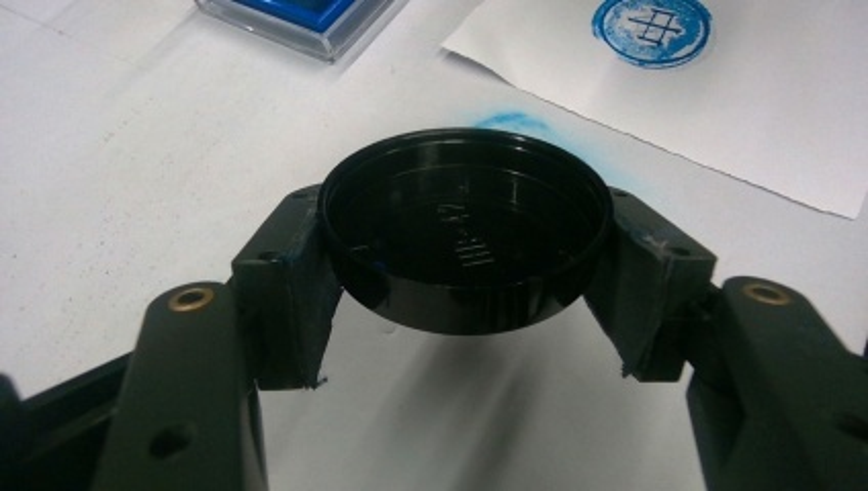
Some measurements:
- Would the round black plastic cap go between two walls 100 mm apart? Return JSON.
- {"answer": true}
